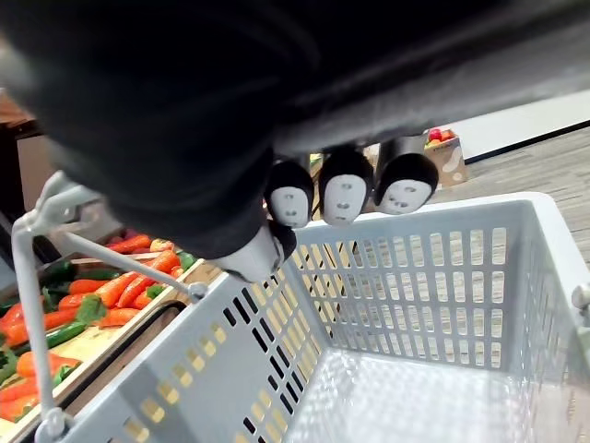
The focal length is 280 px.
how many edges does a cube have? 12 edges
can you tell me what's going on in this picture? a black and silver robot hand hovers over an empty grey plastic shopping basket, with a display of orange and green vegetables off to the left.
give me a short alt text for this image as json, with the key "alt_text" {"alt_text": "robot hand above an empty grey shopping basket beside a vegetable display"}
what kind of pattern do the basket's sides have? a grid of small rectangular holes
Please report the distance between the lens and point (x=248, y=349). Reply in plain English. 27.3 cm, roughly.
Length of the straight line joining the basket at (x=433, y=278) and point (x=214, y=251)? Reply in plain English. I get 25.0 cm.
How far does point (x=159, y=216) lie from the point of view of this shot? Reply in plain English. 6.7 cm or so.
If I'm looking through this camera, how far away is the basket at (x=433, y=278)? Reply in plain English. Looks like 26.8 cm.
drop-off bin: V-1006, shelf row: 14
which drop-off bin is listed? V-1006
